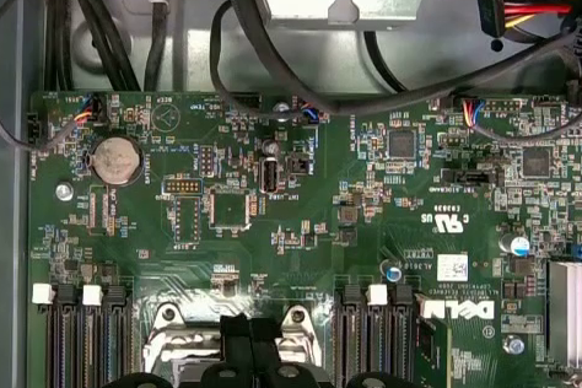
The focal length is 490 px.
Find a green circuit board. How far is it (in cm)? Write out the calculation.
Location: (251, 215)
Edge pixels: (29, 206), (547, 270)
Span in the image = sqrt((547 - 29)**2 + (270 - 206)**2) = 522 px
True span ~ 22.7 cm
Depth = focal length * true span / span in the image = 490 * 22.7 / 522 = 21.3 cm
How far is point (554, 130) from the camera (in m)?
0.200
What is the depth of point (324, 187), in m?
0.210
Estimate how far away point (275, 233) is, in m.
0.210
